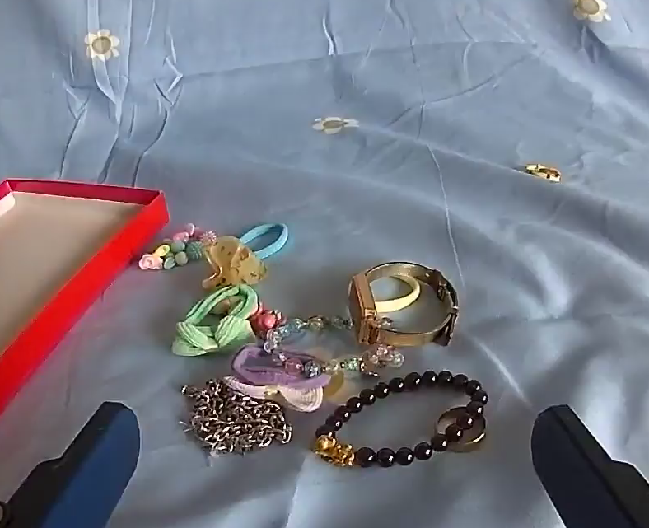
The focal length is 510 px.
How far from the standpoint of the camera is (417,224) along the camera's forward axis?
0.328m

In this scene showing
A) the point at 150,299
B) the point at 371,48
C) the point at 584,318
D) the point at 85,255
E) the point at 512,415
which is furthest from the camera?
the point at 371,48

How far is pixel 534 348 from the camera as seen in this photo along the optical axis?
237mm

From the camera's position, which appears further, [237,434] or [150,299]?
[150,299]

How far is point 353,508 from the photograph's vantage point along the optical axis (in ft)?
0.584

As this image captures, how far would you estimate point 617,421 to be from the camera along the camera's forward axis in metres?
0.184

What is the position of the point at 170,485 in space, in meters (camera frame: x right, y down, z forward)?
(-0.066, 0.095, 0.196)

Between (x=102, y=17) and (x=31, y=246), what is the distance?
343 millimetres

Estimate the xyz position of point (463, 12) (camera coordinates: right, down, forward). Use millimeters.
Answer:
(157, -287, 512)

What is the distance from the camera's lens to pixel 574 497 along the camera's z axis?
8.3cm

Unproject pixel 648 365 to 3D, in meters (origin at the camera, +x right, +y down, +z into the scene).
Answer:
(0.157, 0.049, 0.206)

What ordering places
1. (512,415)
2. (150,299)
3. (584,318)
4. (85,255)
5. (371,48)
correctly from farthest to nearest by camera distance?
(371,48), (85,255), (150,299), (584,318), (512,415)

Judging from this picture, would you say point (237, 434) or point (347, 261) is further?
point (347, 261)

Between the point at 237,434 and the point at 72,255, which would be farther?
the point at 72,255

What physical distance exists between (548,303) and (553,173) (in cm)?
14.7

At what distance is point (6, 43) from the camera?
55.8 centimetres

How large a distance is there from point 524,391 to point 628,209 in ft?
0.549

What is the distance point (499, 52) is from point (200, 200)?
35.5 cm

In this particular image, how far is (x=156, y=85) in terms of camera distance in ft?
1.851

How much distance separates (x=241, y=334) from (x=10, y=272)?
0.234m

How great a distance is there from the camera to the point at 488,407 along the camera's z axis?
8.36 inches

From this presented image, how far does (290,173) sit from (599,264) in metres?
0.242

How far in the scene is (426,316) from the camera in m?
0.274
